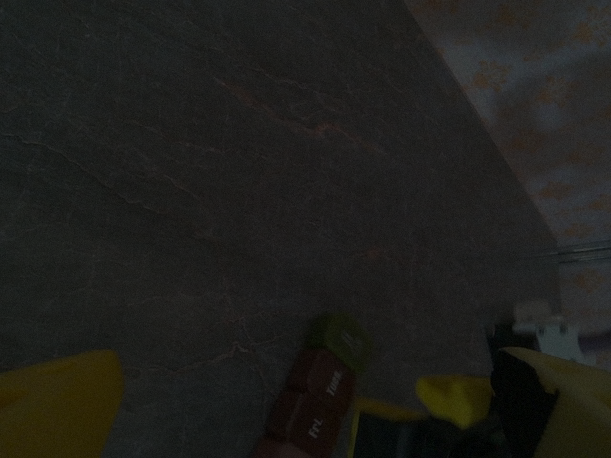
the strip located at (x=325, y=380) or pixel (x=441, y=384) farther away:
pixel (x=441, y=384)
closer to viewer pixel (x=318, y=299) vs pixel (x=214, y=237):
pixel (x=214, y=237)
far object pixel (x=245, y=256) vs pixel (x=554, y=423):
pixel (x=245, y=256)
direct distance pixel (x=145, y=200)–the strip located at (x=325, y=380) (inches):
5.8
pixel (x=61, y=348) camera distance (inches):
6.2
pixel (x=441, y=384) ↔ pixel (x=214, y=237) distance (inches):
7.9
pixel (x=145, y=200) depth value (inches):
7.7
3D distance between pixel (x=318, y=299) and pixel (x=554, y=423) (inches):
7.9
